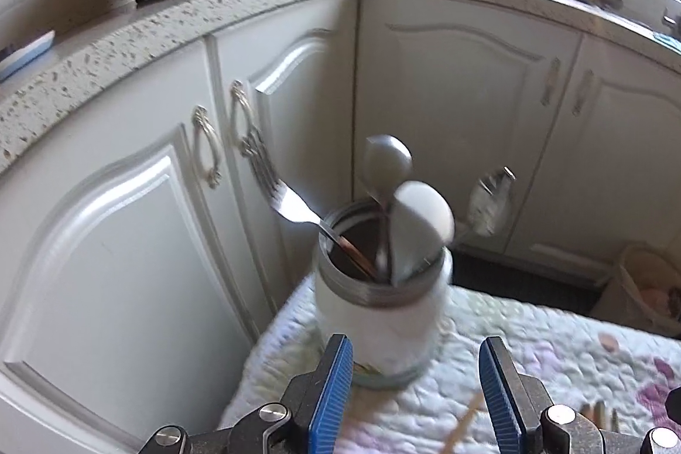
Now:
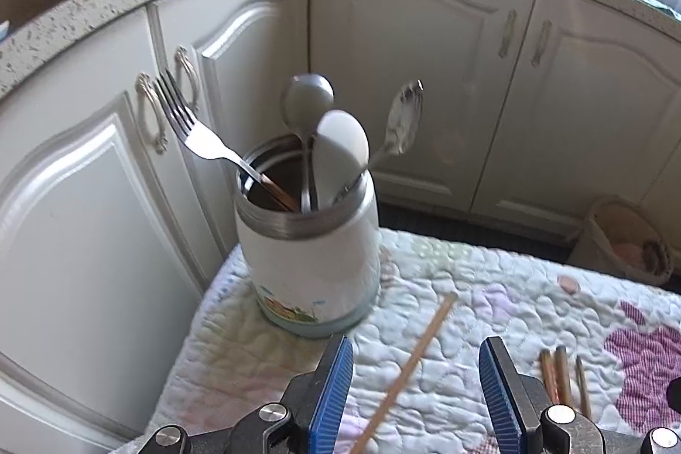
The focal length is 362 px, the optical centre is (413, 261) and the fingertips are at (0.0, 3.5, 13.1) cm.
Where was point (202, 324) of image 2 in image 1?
[262, 369]
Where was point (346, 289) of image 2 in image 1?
[413, 345]
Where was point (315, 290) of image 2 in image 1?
[385, 346]
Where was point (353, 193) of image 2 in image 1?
[435, 266]
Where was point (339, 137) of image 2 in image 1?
[420, 208]
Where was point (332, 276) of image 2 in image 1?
[401, 333]
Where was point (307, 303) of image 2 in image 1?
[377, 360]
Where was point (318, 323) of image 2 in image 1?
[384, 377]
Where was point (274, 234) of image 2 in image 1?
[356, 300]
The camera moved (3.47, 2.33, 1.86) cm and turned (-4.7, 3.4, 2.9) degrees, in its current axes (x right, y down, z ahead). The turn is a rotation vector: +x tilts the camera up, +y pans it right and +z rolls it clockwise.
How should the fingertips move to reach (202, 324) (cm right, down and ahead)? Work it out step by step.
Same point in image 1: (262, 369)
Lens distortion: too large to triangulate
Estimated depth ≈ 26.3 cm
Right of the camera ≈ -17.7 cm
Down from the camera ≈ 5.3 cm
Offset = (right, down, depth) − fingertips = (-17.7, 5.3, 26.3) − (0.0, 3.5, 13.1) = (-17.7, 1.8, 13.2) cm
If I closed now, would that point be between the fingertips? no
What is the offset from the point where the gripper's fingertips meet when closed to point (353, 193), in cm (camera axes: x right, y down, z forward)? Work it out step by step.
Same point in image 1: (435, 266)
Lens distortion: small
Corrected for the turn = (435, 266) rotated by (4.7, -3.4, -2.9) degrees = (413, 236)
Disparity in x = 413 − 353 = 60 px
Pixels from centre = 413 − 413 = 0 px
Depth = (focal length × move right − pixels from centre × move ahead) / disparity = (362 × 3.47 − 0 × 1.86) / 60 = (1256.14 − 0) / 60 = 1256.14 / 60 = 20.9 cm
Right of the camera = (x − centre x) × depth / focal length = (353 − 413) × 20.9 / 362 = -3.5 cm
Down from the camera = (y − centre y) × depth / focal length = (193 − 261) × 20.9 / 362 = -3.9 cm
Offset = (right, down, depth) − fingertips = (-3.5, -3.9, 20.9) − (0.0, 3.5, 13.1) = (-3.5, -7.4, 7.8) cm
If I closed now, would that point be between the fingertips? no
